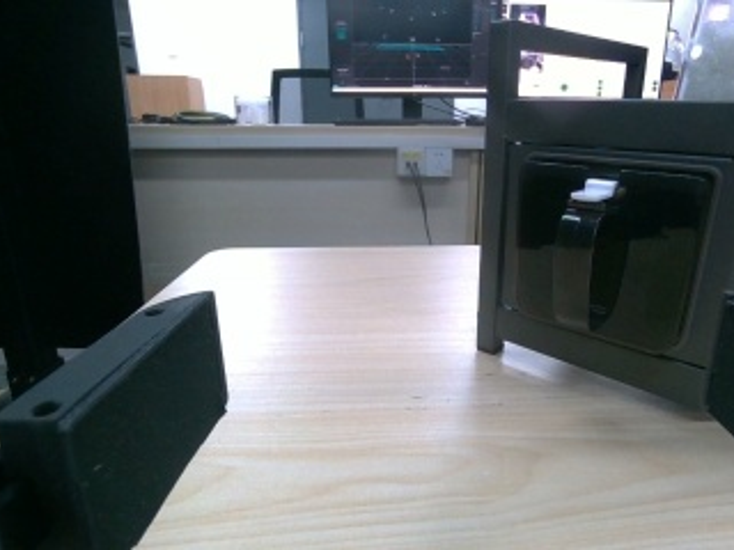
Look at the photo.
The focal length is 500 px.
Q1. Give me the depth of the spot at pixel [691, 138]. Report lengths in centimeters.
A1. about 20.8 centimetres

Q2. From the viewpoint of this shot, is the spot at pixel [379, 152] under 70 centimetres away? (yes/no)
A2. no

Q3. What distance separates the spot at pixel [150, 131] from the camera? Report lengths in centimeters.
A3. about 150.2 centimetres

Q4. Between the spot at pixel [540, 427] and the spot at pixel [37, 193], what's closest to the camera?
A4. the spot at pixel [540, 427]

Q5. Quick one: depth of the spot at pixel [629, 145]? Report lengths in centimeters.
A5. about 22.7 centimetres

Q6. Where along the depth axis is the spot at pixel [547, 179], counting from the camera? Report lengths in centimeters.
A6. about 25.8 centimetres

